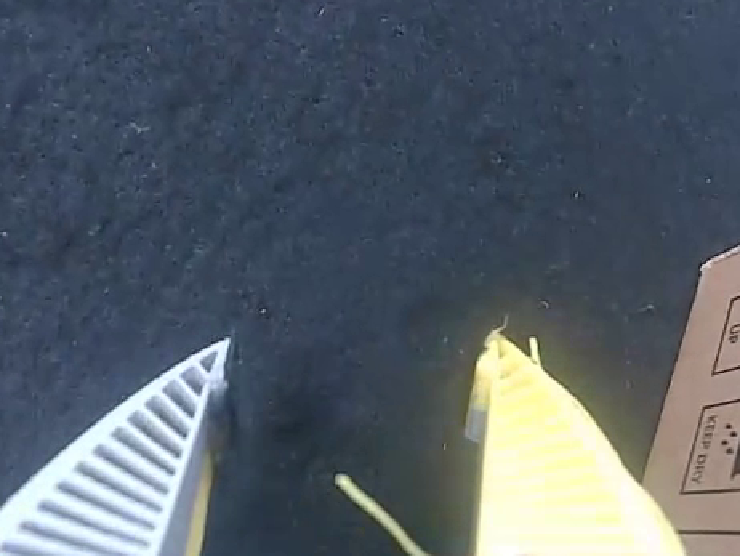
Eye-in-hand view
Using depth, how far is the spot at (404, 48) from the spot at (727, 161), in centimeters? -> 10.5
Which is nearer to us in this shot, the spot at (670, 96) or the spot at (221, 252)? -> spot at (221, 252)
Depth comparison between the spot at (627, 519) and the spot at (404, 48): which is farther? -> spot at (404, 48)
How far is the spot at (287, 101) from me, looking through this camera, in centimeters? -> 18.9
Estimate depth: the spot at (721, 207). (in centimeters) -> 22.2
